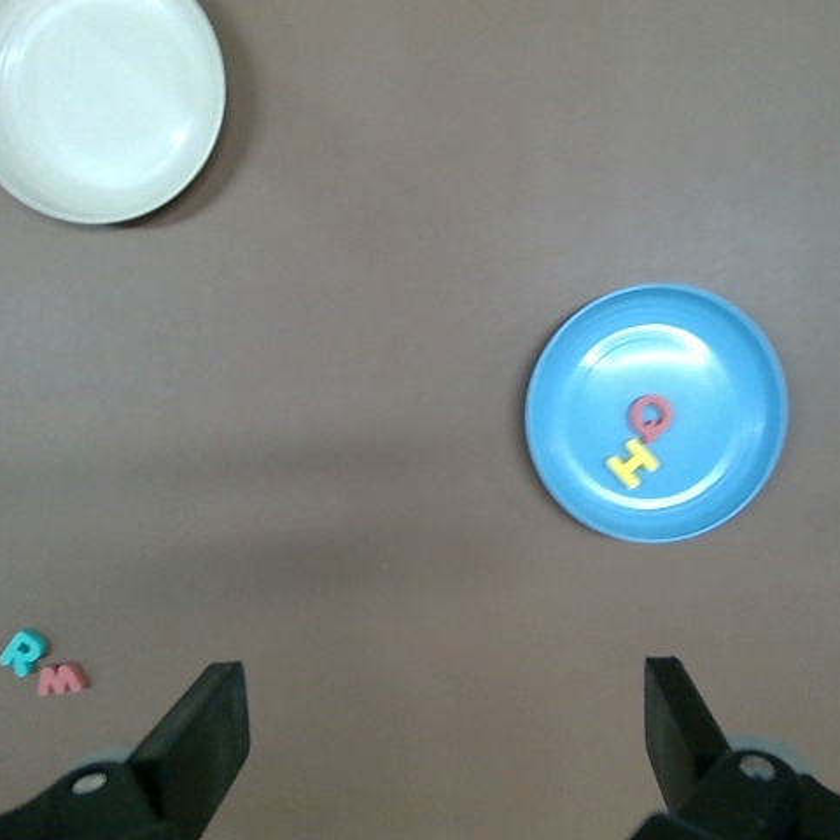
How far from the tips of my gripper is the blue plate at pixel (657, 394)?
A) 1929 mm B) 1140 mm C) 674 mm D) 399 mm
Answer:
D) 399 mm
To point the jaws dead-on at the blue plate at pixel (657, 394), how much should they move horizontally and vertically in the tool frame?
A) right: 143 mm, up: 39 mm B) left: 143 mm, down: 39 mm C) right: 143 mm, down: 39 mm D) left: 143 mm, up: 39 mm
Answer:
A) right: 143 mm, up: 39 mm
